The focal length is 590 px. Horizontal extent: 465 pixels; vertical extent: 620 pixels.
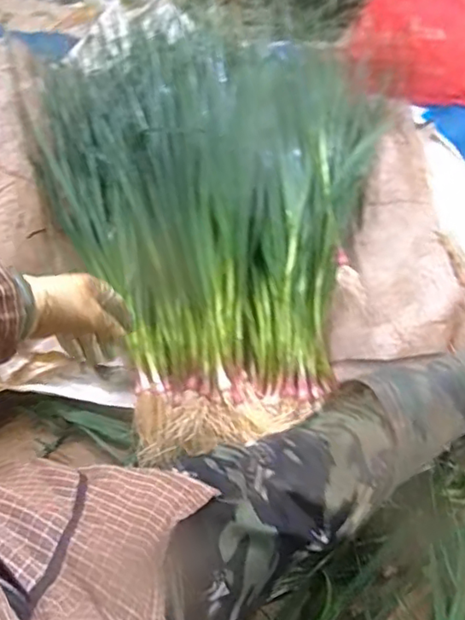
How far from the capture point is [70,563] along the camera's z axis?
36.6 cm

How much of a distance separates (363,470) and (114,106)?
678mm

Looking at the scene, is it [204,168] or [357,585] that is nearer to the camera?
[357,585]

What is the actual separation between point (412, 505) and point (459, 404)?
0.193 m

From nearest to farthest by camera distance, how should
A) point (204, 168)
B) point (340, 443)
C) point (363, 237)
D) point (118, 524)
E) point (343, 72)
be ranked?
1. point (118, 524)
2. point (340, 443)
3. point (204, 168)
4. point (363, 237)
5. point (343, 72)

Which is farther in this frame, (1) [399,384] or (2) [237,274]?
(2) [237,274]

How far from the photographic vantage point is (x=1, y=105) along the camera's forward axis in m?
0.891

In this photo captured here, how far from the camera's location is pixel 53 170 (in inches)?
35.39

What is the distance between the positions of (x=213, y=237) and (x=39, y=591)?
1.787 ft

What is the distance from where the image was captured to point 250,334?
0.799 metres

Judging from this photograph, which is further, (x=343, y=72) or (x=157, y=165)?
(x=343, y=72)

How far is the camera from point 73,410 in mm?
823

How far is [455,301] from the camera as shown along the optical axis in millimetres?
873

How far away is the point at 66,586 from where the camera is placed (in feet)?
1.166

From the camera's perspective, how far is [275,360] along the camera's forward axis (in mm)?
798

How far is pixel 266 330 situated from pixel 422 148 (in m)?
0.448

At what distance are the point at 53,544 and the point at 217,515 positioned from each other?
14.0 centimetres

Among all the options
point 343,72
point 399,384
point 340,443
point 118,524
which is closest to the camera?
point 118,524

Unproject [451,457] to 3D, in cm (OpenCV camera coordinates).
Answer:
(31.3, 21.3, 82.3)

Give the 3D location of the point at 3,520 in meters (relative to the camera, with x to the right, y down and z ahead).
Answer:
(-0.154, 0.143, 0.386)

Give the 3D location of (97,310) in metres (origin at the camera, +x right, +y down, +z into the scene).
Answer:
(-0.127, 0.003, 0.559)

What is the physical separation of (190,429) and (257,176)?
1.183 ft
